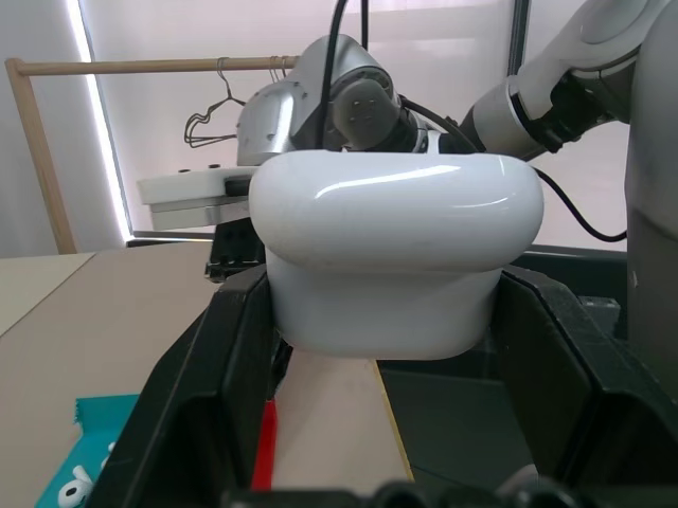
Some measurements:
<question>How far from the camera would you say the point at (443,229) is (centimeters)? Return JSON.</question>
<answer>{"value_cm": 7.2}</answer>
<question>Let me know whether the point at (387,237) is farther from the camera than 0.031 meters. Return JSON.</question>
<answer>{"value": true}</answer>
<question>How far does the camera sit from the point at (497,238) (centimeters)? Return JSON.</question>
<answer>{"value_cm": 7.2}</answer>
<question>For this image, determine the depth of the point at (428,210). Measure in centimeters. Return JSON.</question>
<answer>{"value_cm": 7.1}</answer>
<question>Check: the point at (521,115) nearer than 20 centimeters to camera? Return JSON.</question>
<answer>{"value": false}</answer>
